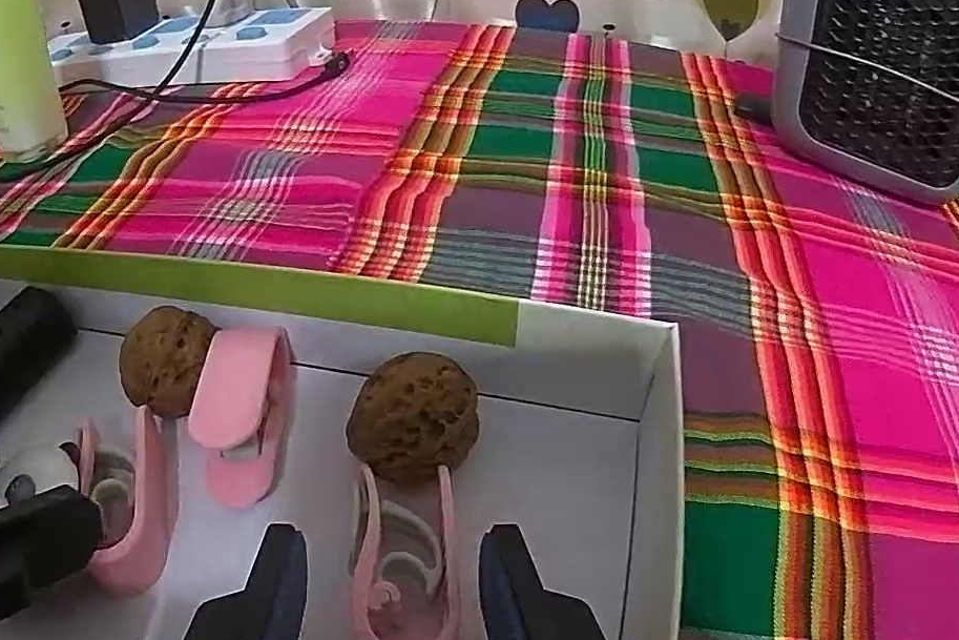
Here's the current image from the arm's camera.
The length of the pink clip at [242, 400] is what (millimeters)? Digits only.
Answer: 45
I want the one farther from the camera, the pink clip at [242, 400] or the grey fan heater at [877, 59].
Answer: grey fan heater
What's the distance between the pink clip at [242, 400] and the grey fan heater at [877, 59] (millimeters)? Digits only.
Answer: 299
